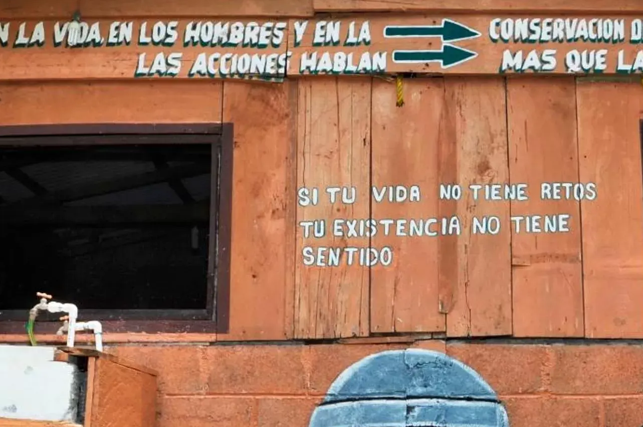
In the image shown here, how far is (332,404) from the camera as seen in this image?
543 centimetres

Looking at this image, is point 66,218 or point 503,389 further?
point 66,218

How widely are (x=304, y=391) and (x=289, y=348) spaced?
0.78 ft

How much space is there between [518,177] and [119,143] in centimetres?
222

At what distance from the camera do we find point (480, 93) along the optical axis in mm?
5791

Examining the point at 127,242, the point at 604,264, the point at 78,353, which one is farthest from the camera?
the point at 127,242

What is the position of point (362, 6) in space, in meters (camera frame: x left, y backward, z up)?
(-0.24, -5.95, 1.15)

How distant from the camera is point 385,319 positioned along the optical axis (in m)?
5.53

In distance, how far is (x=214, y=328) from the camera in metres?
5.61

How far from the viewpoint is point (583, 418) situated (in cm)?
529

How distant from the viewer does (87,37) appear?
605 centimetres

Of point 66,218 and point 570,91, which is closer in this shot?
point 570,91

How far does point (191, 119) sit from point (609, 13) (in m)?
2.39

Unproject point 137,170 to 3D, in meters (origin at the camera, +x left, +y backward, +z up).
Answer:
(1.38, -8.12, 0.32)

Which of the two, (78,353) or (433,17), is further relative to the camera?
(433,17)

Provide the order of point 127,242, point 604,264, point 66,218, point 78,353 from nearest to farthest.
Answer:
1. point 78,353
2. point 604,264
3. point 66,218
4. point 127,242

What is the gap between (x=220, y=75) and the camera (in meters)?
5.92

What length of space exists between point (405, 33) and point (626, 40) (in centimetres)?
122

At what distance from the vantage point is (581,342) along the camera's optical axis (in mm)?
5401

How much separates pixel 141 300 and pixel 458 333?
5397mm

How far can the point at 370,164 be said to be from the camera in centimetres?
576

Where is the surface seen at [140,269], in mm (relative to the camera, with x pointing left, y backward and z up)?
(1747, -10345, -554)

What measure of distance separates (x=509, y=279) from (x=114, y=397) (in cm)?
212
